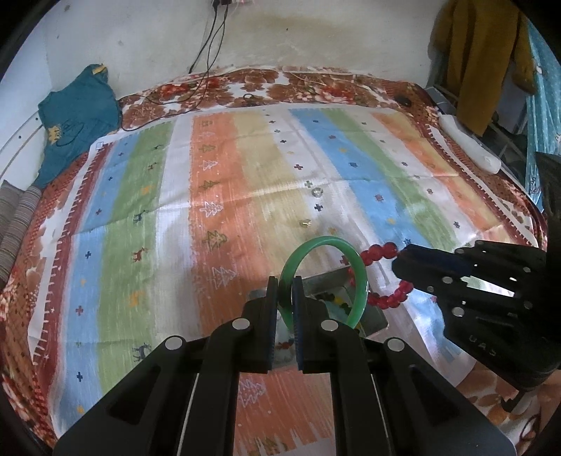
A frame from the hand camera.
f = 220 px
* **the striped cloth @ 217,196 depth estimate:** 15.4 in
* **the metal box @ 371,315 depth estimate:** 9.0 in
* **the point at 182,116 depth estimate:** 23.0 in
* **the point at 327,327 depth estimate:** 3.0 in
